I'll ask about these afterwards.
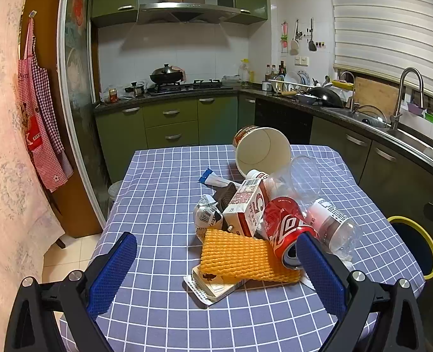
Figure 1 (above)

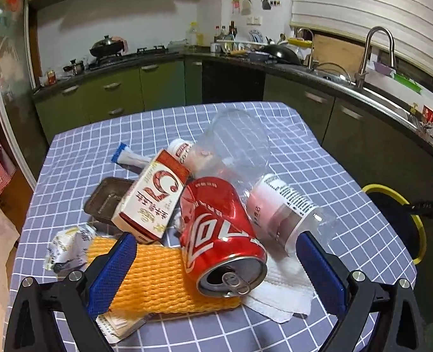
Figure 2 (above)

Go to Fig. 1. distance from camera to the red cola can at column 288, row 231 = 22.1 centimeters
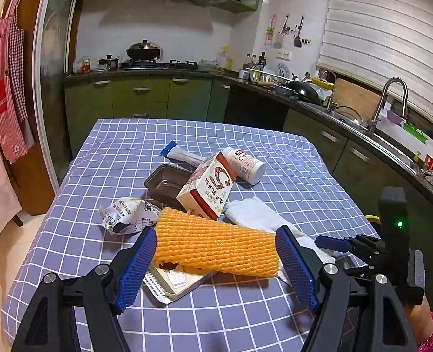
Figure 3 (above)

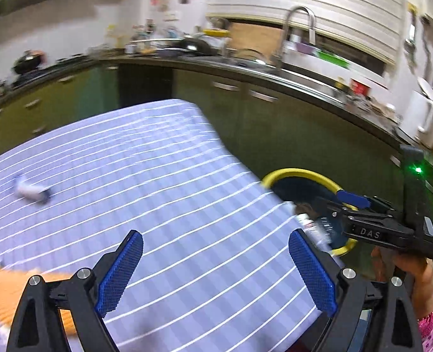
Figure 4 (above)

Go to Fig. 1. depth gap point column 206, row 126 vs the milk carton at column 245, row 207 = 142.5 centimeters
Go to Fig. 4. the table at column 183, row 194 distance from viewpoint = 28.0 centimeters
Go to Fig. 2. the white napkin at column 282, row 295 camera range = 16.4 centimeters
